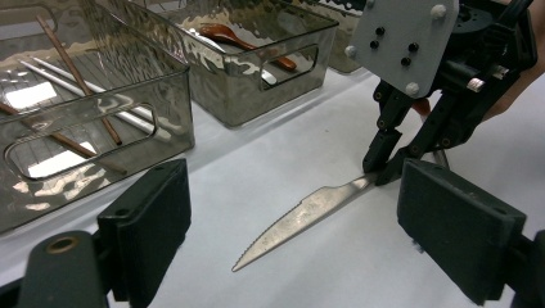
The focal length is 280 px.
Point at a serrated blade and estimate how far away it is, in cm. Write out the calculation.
Location: (328, 199)
Edges: (294, 207), (307, 227)
Size in the image = √((307 - 294)² + (227 - 207)²) = 24 px
True size ≈ 1.8 cm
Distance = focal length · true size / size in the image = 280 · 1.8 / 24 = 21.0 cm
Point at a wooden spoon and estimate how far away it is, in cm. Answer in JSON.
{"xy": [219, 32], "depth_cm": 41.5}
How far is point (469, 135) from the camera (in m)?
0.180
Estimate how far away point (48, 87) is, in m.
0.299
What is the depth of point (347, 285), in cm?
17.3
